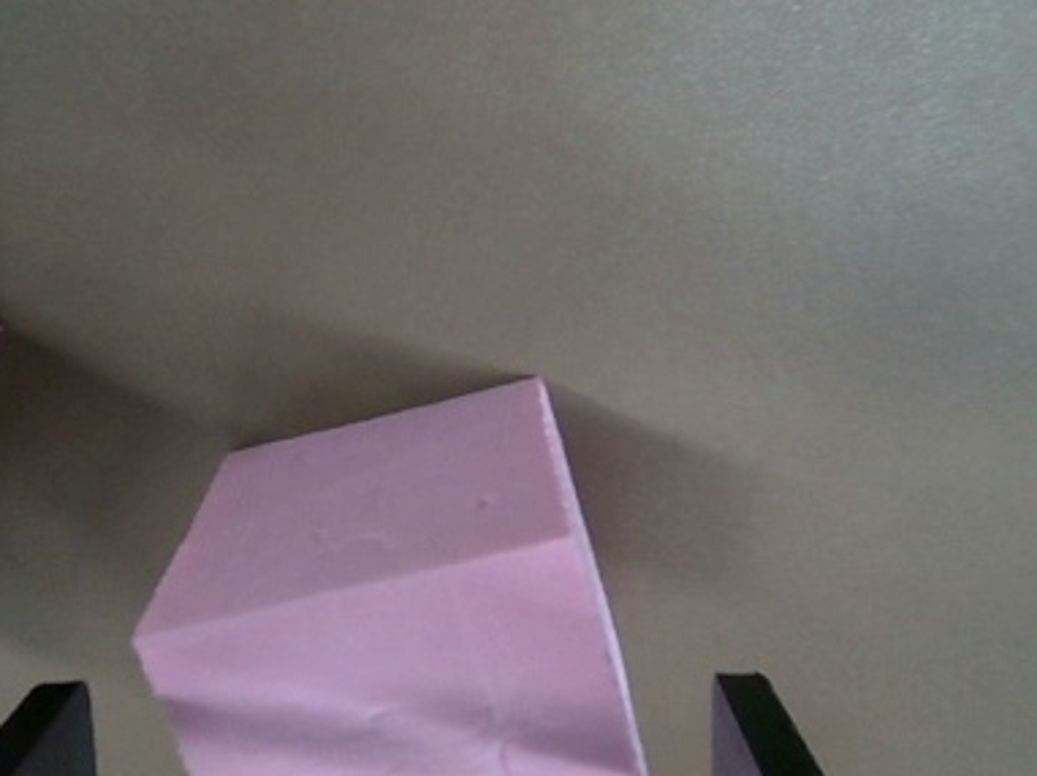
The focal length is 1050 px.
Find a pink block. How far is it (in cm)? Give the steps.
Location: (378, 647)
Opposite edges: (178, 736), (613, 627)
Apparent size = sqrt((613 - 178)^2 + (736 - 627)^2) = 448 px
Real size: about 6.2 cm
Depth = focal length * real size / apparent size = 1050 * 6.2 / 448 = 14.5 cm
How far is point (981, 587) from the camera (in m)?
0.205
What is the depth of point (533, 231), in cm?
18.4
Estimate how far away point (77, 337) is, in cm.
19.0
